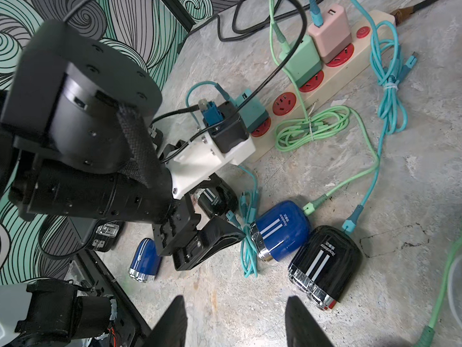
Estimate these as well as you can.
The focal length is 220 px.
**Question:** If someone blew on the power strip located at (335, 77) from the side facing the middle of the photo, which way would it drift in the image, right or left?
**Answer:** Right.

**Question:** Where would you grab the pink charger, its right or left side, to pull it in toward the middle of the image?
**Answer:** Left.

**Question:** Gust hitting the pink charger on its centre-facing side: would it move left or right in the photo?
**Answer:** Right.

